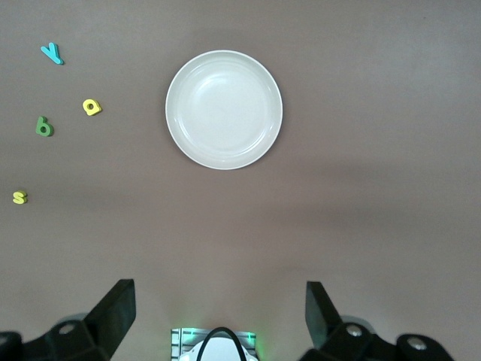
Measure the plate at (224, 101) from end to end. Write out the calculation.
True span ~ 19.9 cm
Edges: (223, 50), (223, 169)
Span in the image = 169 - 50 = 119 px
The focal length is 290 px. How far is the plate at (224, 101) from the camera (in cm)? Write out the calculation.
Depth = focal length * true span / span in the image = 290 * 19.9 / 119 = 48.5 cm
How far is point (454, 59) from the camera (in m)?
0.493
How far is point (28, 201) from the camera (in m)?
0.564
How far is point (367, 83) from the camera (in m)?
0.503
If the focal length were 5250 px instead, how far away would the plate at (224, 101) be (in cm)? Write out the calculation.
Depth = focal length * true span / span in the image = 5250 * 19.9 / 119 = 877.9 cm
